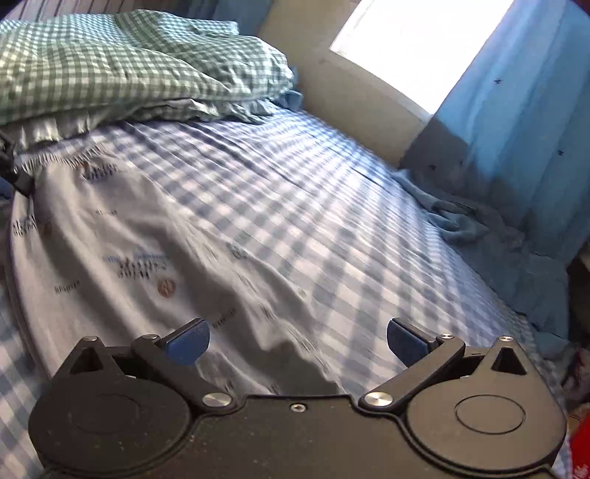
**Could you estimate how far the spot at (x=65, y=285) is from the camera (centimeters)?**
16 centimeters.

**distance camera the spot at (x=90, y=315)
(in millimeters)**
166 millimeters.

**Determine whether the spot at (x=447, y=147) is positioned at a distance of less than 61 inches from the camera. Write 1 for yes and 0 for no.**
1

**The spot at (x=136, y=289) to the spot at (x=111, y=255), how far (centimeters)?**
4 centimeters.

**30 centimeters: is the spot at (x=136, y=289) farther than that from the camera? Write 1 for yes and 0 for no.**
0

